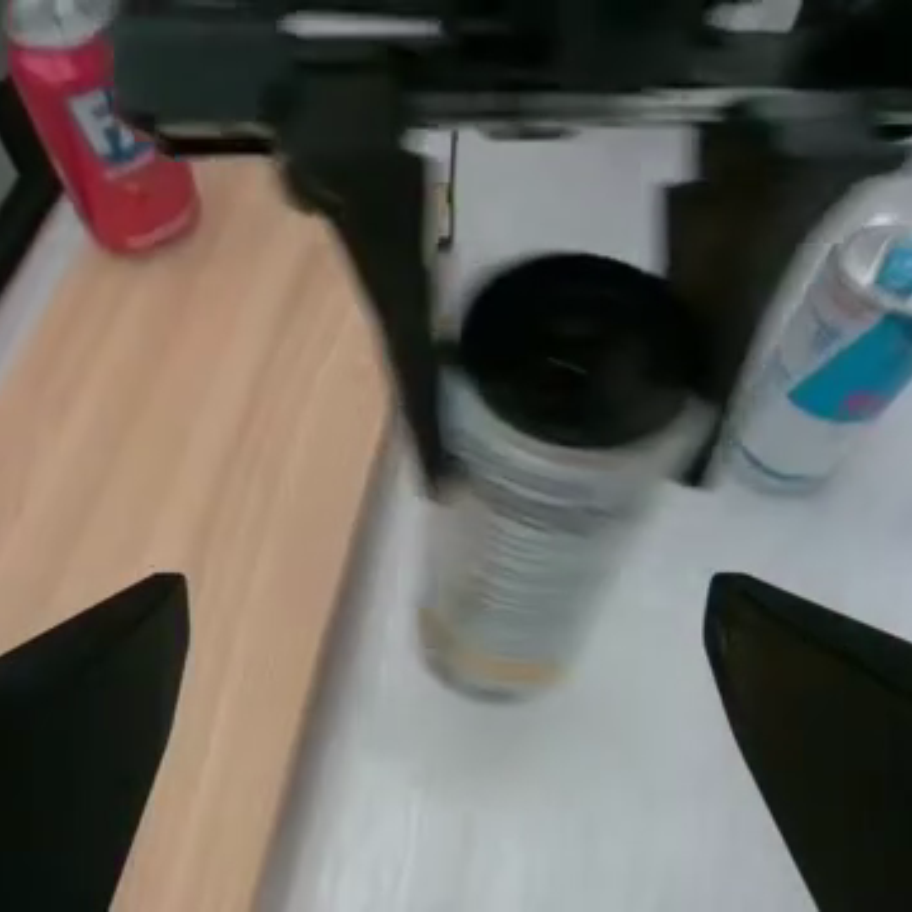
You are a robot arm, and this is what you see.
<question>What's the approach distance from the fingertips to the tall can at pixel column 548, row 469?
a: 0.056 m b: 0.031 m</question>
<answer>a</answer>
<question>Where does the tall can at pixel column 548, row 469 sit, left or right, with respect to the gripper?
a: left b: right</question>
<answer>b</answer>
